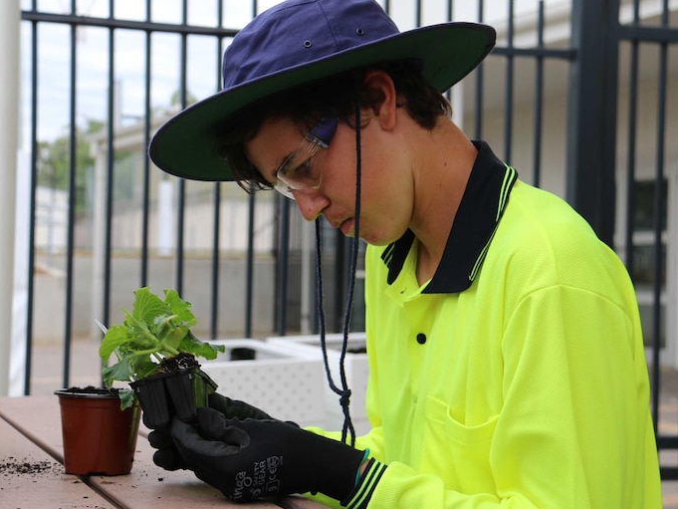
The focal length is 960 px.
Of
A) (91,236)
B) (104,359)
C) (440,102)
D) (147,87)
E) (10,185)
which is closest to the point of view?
(104,359)

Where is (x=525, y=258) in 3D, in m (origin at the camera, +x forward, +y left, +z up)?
(1.30, -0.25, -0.01)

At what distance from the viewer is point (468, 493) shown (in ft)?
4.57

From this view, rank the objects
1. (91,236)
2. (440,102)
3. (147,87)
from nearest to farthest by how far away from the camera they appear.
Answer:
1. (440,102)
2. (147,87)
3. (91,236)

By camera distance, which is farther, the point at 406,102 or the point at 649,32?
the point at 649,32

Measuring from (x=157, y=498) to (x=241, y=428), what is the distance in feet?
0.46

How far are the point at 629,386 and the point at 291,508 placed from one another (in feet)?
1.57

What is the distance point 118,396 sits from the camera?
4.39ft

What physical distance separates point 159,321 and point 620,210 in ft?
31.3

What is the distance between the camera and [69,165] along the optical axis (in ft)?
12.2

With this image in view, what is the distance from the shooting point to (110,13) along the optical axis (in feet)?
11.8

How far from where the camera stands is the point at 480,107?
417cm

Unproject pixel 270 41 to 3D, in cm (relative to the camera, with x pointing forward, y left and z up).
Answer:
(137, 10, 30)

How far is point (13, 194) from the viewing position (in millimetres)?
2869

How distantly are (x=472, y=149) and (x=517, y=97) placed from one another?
9.26 m

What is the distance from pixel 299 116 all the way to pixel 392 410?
0.55 m

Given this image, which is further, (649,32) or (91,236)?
(91,236)

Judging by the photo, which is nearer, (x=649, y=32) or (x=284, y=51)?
(x=284, y=51)

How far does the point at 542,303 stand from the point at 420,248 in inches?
17.8

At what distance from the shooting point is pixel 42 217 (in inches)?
557

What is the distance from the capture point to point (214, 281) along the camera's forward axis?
4.01 m

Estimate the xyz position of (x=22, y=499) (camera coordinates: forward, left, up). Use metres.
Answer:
(1.22, 0.40, -0.31)

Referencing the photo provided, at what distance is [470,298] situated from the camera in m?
1.39
